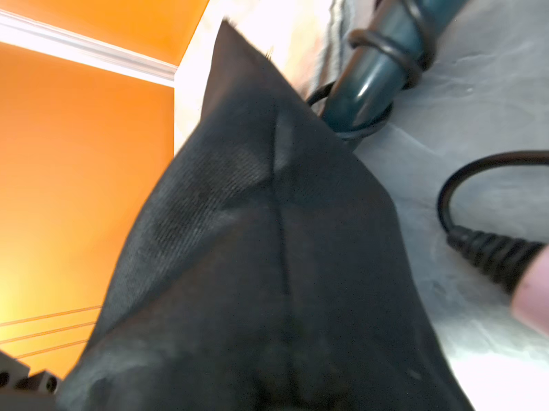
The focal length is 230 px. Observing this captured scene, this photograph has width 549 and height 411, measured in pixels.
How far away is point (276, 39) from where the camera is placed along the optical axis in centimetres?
24.4

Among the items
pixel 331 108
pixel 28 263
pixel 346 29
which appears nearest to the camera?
pixel 331 108

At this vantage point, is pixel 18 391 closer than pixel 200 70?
Yes

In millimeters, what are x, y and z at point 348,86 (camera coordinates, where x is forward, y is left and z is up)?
(130, -40, 61)

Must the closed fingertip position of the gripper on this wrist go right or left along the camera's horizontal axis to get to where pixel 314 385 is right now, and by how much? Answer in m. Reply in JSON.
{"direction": "right", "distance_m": 0.019}

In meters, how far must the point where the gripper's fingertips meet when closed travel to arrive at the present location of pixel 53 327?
0.702

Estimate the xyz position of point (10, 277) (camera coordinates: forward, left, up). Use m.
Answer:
(0.464, 0.596, -0.152)

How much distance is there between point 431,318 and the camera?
138mm

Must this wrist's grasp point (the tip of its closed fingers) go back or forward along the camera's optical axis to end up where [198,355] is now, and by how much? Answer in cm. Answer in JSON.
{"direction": "back", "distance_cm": 4.3}

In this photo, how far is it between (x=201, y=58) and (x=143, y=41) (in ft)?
0.830

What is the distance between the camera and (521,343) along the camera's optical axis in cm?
11.3

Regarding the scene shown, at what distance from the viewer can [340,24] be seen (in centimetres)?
18.2

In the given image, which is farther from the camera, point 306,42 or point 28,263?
point 28,263

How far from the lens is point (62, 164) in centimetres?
52.4

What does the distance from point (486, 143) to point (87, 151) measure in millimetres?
741

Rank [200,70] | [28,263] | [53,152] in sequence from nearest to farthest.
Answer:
[200,70] < [28,263] < [53,152]

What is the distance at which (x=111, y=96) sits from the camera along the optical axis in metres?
0.590

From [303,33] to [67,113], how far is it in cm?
64.2

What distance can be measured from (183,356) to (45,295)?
0.710 metres

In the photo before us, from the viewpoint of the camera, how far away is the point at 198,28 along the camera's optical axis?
47.2cm

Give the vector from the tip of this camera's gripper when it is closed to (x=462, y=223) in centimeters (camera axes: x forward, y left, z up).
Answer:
(3.2, -10.4, 4.0)

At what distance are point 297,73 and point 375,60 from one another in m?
0.117

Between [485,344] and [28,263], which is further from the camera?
[28,263]

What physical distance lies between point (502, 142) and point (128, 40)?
29.44 inches

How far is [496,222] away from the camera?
118 mm

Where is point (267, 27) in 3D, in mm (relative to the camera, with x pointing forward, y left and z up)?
(257, 9, 188)

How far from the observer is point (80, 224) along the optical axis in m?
0.543
